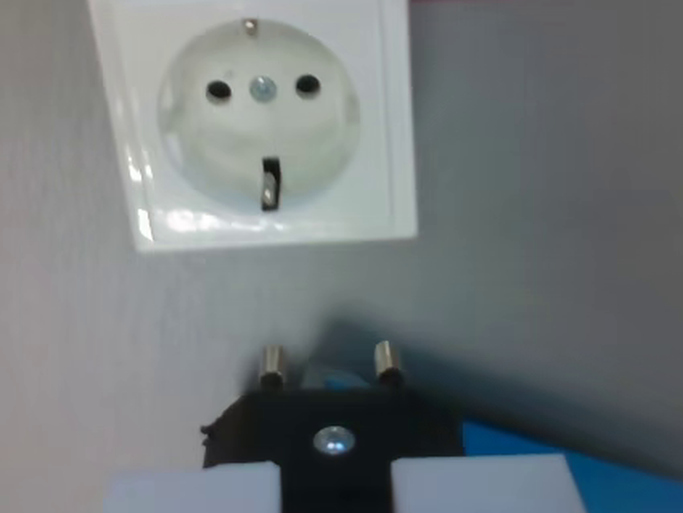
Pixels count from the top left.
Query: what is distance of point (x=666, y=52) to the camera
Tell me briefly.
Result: The depth is 23.6 centimetres.
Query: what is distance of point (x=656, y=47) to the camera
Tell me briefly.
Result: The depth is 23.5 centimetres.
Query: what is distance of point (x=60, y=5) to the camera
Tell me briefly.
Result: The depth is 22.8 centimetres.
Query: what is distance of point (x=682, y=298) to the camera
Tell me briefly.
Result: The depth is 26.9 centimetres.
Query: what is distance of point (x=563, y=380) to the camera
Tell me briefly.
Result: The depth is 28.1 centimetres.
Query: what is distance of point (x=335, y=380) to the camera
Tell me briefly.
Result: The depth is 27.5 centimetres.
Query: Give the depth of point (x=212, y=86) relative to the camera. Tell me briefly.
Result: It's roughly 20.2 centimetres from the lens.
